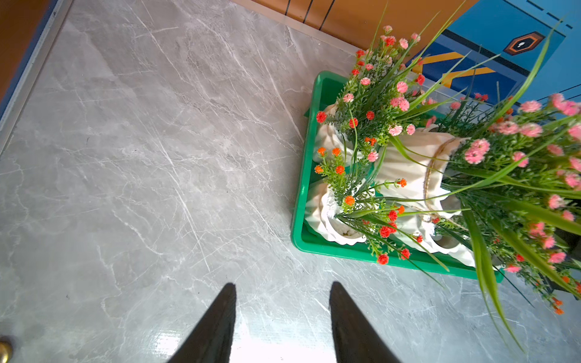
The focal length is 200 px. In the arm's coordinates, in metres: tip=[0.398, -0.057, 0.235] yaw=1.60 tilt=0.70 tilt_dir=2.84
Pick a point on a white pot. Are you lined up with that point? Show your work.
White pot: at (321, 208)
Spot straight below the gripper: (245, 242)
Gap right in the picture: about 0.085 m
Gap up in the picture: about 0.045 m
Picture right, in the arm's axes = (cos(yaw), sin(yaw)) = (cos(1.60), sin(1.60)) = (-0.029, 1.000)
Picture up, in the arm's axes = (-sin(yaw), cos(yaw)) = (-1.000, -0.029)
Move = gap right * picture right + gap up * picture up = 0.085 * (-0.029, 1.000) + 0.045 * (-1.000, -0.029) = (-0.047, 0.084) m
Goal = tip + move = (0.398, -0.057) + (-0.047, 0.084) = (0.351, 0.027) m
Length of the move = sqrt((-0.047)^2 + 0.084^2) = 0.096 m
Lined up (within 0.02 m)? 0.096 >= 0.02, so no
